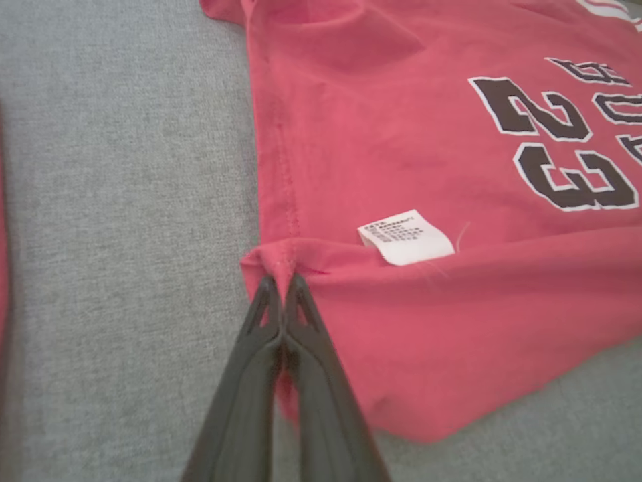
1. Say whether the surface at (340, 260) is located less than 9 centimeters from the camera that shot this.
no
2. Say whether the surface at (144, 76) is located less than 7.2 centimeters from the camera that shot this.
no
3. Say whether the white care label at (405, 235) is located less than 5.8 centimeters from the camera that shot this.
no
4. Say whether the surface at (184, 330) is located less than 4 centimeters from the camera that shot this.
no
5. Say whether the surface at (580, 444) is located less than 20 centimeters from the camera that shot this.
yes
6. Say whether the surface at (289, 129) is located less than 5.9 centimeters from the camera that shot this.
no
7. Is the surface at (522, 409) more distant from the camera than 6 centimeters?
yes
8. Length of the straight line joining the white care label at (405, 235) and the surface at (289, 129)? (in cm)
Around 6.7 centimeters, point to point.
